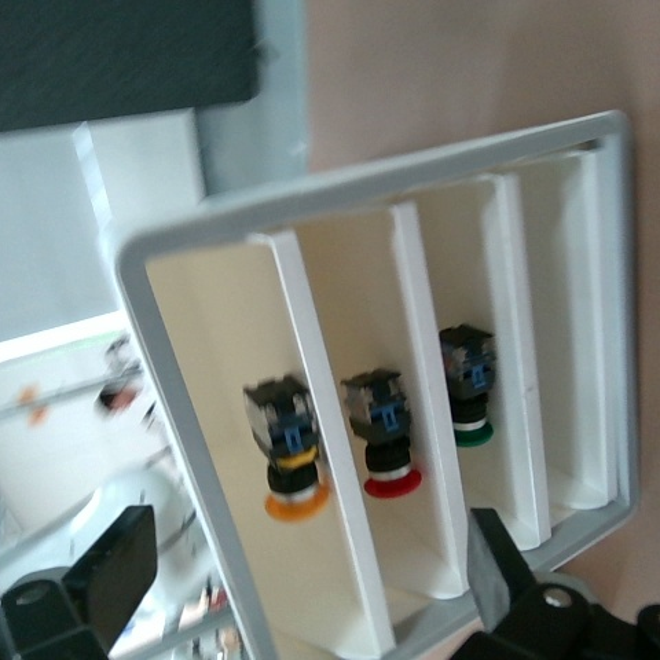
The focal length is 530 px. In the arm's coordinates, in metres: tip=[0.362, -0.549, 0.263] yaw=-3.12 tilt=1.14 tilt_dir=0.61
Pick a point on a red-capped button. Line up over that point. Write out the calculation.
Red-capped button: pixel (385, 437)
Going straight down, the gripper lands: right of the picture
Error right in the picture ≈ -0.108 m
Error up in the picture ≈ -0.105 m
Picture right, in the arm's axes = (cos(yaw), sin(yaw)) = (cos(-3.12), sin(-3.12)) = (-1.000, -0.022)
Picture up, in the arm's axes = (-sin(yaw), cos(yaw)) = (0.022, -1.000)
Move = error right × picture right + error up × picture up = -0.108 × (-1.000, -0.022) + (-0.105) × (0.022, -1.000) = (0.106, 0.107) m
Goal = tip + move = (0.362, -0.549) + (0.106, 0.107) = (0.468, -0.442) m
Distance to move = √(0.106² + 0.107²) = 0.151 m
Lined up to begin with (within 0.02 m)? 0.151 ≥ 0.02, so no
